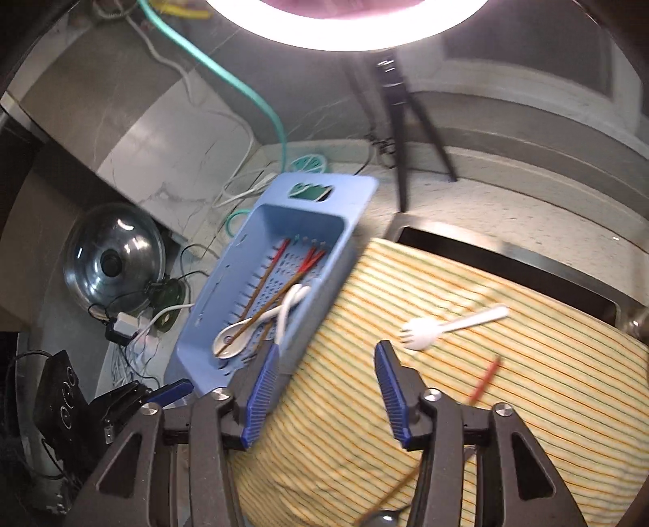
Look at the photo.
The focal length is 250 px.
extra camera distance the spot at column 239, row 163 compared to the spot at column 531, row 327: 13.6 in
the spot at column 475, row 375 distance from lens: 7.4 in
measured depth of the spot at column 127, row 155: 12.5 in
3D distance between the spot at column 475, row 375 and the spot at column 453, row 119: 12.8 in
